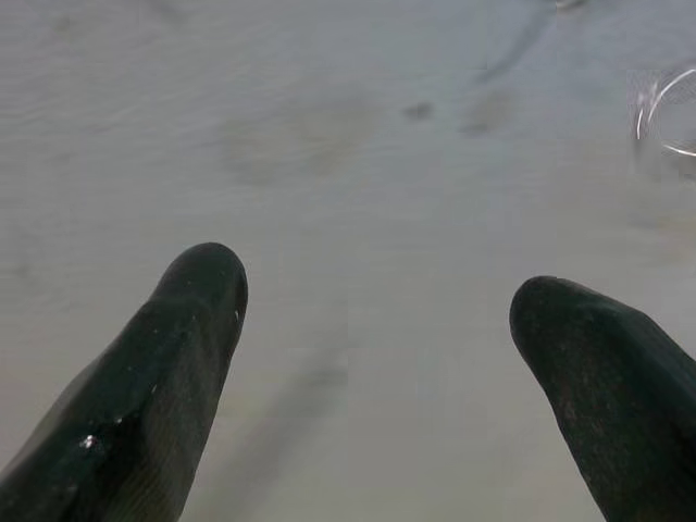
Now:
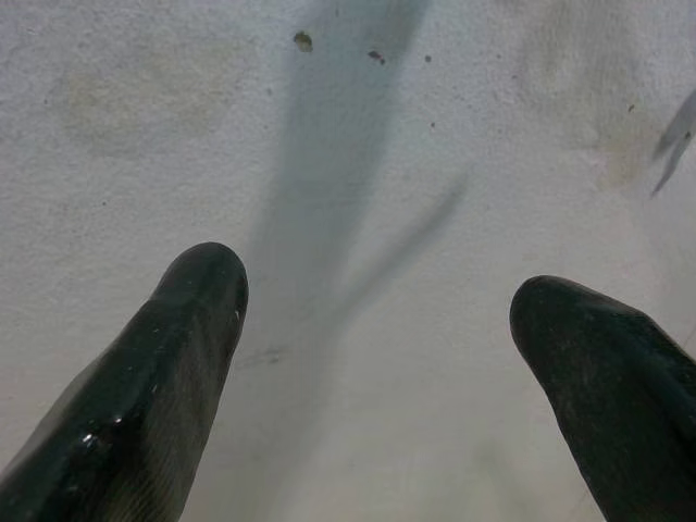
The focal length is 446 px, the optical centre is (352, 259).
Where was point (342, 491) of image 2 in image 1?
out of view
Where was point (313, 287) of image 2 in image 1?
[346, 346]
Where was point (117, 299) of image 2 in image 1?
hidden
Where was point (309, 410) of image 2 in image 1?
[324, 461]
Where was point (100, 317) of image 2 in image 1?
hidden
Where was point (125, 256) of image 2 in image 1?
hidden
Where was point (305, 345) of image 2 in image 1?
[330, 398]
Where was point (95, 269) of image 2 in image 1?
hidden
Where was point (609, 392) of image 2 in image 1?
on the gripper
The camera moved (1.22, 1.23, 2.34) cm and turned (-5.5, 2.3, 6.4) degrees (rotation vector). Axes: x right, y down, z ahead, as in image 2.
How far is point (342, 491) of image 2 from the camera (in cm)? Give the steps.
Same point in image 1: out of view, so can't triangulate
Depth by eye: about 41.2 cm
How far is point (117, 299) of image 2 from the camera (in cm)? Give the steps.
Same point in image 1: hidden, so can't triangulate
Depth by eye: about 22.5 cm
